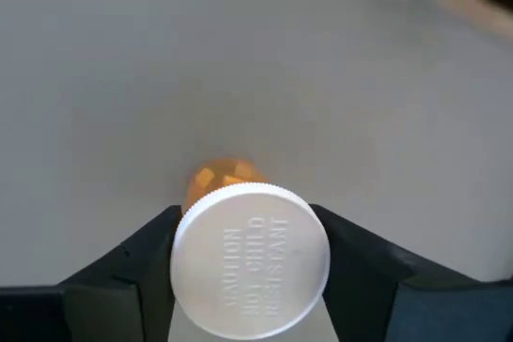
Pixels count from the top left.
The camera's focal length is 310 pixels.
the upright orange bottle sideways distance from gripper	Left: 3 mm
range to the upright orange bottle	80 mm
